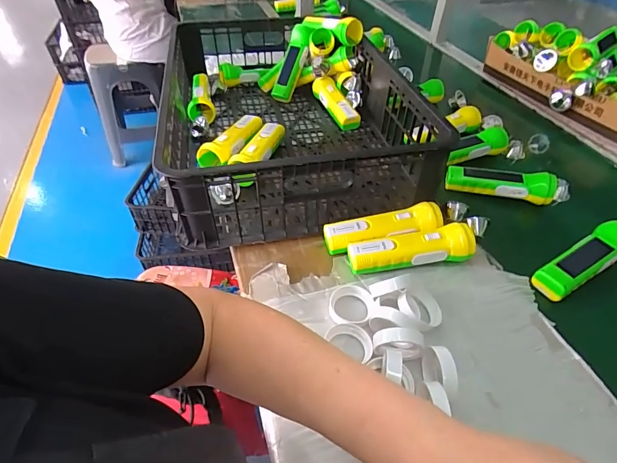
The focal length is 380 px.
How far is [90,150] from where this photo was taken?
1.780 meters

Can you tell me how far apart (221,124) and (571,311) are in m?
0.633

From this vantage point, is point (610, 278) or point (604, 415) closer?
point (604, 415)

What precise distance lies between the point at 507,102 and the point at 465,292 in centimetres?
54.4

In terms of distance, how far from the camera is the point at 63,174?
1.881 m

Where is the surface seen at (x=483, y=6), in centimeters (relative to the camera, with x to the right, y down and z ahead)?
(84.3, -108.4, 181.4)

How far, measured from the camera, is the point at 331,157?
0.453m

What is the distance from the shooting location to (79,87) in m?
1.662

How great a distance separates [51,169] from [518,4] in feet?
7.882

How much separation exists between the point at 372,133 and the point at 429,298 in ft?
1.227

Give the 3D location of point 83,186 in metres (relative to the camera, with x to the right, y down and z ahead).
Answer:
(-1.134, -0.224, 1.897)

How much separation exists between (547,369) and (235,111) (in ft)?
2.243

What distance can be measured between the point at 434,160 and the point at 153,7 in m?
1.064

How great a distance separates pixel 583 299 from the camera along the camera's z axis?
0.472m

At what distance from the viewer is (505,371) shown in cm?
40.3

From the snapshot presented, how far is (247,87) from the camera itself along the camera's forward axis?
2.654 feet

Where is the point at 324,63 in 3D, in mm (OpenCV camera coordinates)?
(31, -317, 711)

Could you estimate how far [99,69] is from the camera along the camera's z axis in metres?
1.260

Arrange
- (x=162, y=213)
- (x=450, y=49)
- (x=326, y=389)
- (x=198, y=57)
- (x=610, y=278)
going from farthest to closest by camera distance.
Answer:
(x=162, y=213), (x=450, y=49), (x=198, y=57), (x=610, y=278), (x=326, y=389)

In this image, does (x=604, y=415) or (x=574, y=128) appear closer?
(x=604, y=415)

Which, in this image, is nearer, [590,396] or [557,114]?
[590,396]

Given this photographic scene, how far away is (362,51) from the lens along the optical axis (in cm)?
69.6

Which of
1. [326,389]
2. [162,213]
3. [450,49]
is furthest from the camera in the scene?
[162,213]
